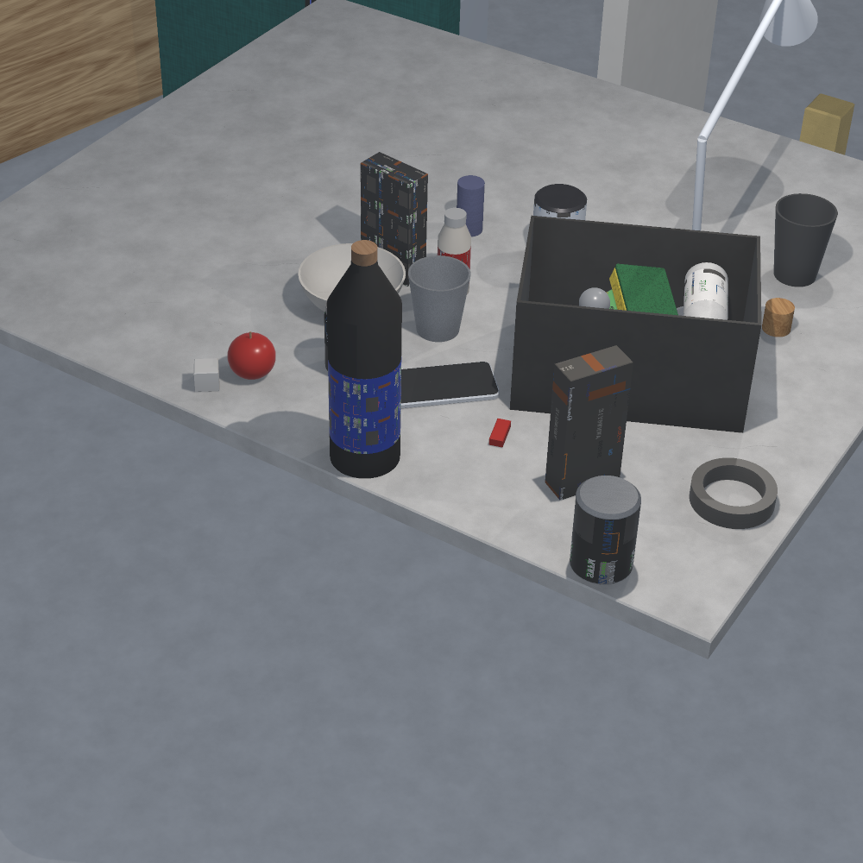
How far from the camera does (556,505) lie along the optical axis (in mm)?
2168

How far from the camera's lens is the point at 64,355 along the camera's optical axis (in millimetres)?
2380

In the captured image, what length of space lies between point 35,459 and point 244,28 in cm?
113.5

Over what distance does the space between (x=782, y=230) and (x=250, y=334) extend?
2.493ft

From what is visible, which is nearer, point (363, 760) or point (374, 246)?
point (374, 246)

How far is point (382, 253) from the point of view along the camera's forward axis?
249.6 centimetres

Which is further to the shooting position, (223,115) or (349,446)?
(223,115)

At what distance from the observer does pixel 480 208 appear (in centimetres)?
259.7

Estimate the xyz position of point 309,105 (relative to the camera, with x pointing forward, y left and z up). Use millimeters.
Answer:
(2911, 199, 531)

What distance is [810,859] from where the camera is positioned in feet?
9.143

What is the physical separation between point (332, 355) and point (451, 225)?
0.405 m

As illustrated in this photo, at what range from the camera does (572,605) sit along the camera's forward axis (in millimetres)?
3207

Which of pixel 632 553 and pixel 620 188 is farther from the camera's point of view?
pixel 620 188

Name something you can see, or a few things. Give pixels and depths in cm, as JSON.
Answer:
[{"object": "cube", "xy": [206, 374], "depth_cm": 230.8}, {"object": "cylinder", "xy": [471, 202], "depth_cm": 258.4}]

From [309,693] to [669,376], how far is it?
1.068 metres

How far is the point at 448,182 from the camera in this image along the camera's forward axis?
2737 mm

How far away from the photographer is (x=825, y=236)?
8.143 ft

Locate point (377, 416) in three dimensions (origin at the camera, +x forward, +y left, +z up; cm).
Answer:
(214.0, 6.5, 1.8)
